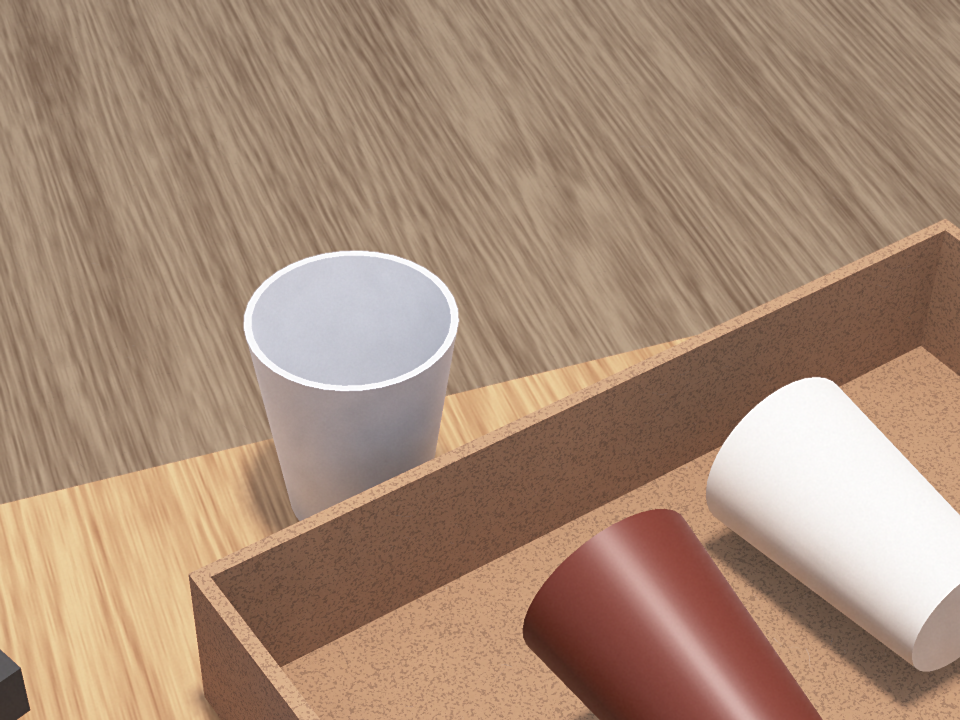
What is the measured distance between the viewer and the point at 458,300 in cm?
219.6

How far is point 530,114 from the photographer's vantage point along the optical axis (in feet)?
8.078

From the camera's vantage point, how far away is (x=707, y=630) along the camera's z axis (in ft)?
2.287

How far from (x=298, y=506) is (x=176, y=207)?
148.5 centimetres

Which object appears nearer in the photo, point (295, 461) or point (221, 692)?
point (221, 692)

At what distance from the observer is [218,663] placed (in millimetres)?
775

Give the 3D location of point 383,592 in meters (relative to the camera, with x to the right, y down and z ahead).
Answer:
(-0.040, 0.097, 0.833)

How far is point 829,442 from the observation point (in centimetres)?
81.7

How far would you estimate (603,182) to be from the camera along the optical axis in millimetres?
2360

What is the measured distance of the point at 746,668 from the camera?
690 millimetres

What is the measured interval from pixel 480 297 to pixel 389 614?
4.492ft

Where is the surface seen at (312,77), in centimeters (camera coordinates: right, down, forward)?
(-21.2, -35.8, 251.8)

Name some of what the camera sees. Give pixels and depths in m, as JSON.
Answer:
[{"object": "cup", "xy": [845, 517], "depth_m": 0.799}]

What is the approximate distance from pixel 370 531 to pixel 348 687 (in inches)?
2.60

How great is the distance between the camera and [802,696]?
2.282 ft

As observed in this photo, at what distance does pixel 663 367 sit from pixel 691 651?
0.192 m

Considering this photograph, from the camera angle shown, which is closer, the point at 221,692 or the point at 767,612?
the point at 221,692

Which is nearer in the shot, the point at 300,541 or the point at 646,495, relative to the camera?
the point at 300,541
